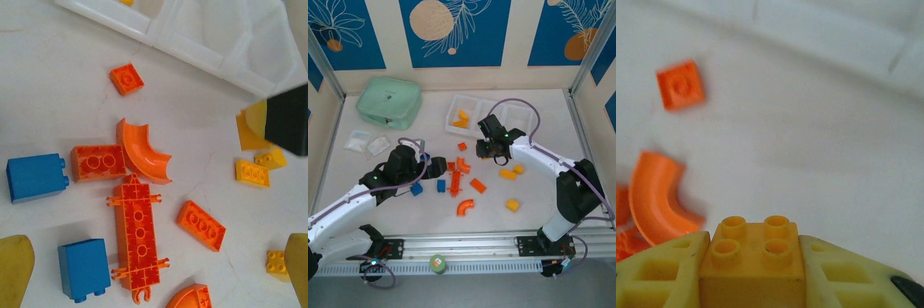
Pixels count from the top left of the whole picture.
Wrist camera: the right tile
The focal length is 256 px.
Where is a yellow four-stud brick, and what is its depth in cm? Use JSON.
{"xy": [752, 260], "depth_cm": 7.6}
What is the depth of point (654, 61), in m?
0.211
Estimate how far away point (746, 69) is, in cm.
19.8
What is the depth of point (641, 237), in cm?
20.1
